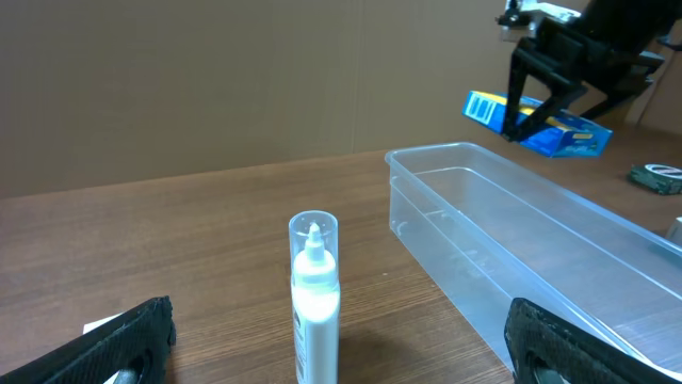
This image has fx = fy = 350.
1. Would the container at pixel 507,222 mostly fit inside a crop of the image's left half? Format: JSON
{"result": "no"}
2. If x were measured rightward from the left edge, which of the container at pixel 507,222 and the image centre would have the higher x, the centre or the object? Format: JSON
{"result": "the object"}
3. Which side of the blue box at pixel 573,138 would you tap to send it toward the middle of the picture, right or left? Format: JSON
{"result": "right"}
